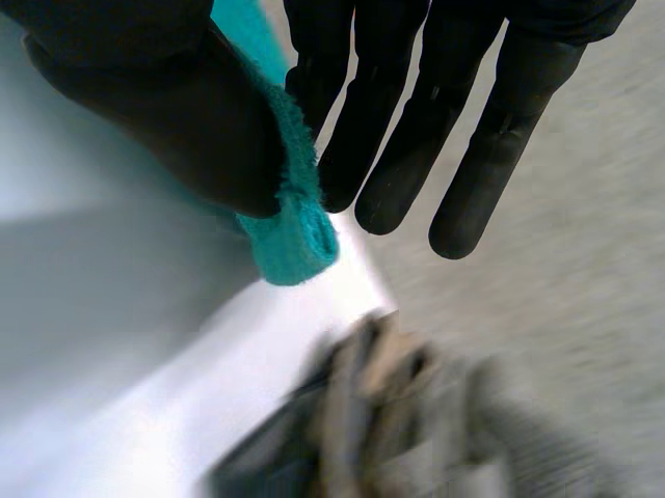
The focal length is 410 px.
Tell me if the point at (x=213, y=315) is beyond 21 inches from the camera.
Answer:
no
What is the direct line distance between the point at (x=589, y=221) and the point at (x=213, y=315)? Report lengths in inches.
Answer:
18.4 inches
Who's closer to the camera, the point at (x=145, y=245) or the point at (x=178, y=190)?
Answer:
the point at (x=145, y=245)
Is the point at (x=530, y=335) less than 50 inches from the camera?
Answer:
yes
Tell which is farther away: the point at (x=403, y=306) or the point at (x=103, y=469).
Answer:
the point at (x=403, y=306)
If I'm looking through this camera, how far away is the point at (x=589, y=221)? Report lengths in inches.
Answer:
19.9 inches
